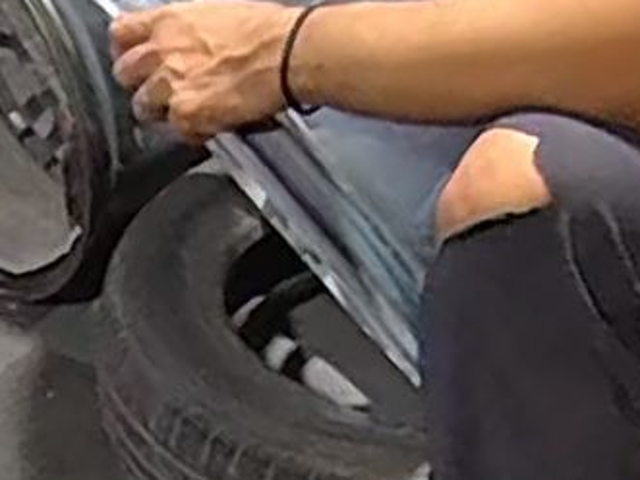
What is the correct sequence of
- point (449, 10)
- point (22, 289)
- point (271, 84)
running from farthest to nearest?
point (22, 289), point (271, 84), point (449, 10)

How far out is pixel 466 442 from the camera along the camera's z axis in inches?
25.52

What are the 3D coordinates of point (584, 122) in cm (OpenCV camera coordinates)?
(12.1, -5.4, 57.3)

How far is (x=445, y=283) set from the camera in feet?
1.982

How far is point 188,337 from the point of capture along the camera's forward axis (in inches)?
38.64

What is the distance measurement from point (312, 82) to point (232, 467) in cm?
31.5

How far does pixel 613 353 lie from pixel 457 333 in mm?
75

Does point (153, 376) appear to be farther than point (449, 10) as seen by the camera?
Yes

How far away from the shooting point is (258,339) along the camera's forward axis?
1.223 meters

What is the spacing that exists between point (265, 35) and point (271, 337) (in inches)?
20.48

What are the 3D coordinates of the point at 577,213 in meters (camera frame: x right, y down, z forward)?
(0.115, -0.012, 0.566)

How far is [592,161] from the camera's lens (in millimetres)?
562

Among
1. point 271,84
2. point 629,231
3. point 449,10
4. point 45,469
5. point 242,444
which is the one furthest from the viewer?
point 45,469

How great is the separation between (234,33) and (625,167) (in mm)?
270

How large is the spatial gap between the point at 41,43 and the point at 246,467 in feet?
1.405

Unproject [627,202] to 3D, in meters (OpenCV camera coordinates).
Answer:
(0.137, -0.017, 0.564)

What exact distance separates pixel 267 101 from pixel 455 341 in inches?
7.76

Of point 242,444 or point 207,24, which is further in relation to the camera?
point 242,444

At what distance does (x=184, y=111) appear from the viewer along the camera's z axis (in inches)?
29.59

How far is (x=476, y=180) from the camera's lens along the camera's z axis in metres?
0.584

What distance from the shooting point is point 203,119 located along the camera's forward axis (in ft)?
2.465

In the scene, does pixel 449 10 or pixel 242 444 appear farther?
pixel 242 444

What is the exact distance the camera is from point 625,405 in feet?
2.022
